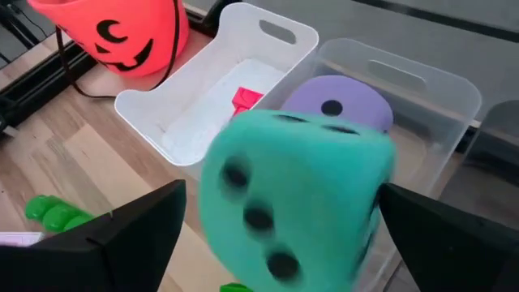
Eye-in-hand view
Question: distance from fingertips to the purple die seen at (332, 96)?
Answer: 0.134 m away.

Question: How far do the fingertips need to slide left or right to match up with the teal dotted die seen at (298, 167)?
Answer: Probably 0.003 m to the right.

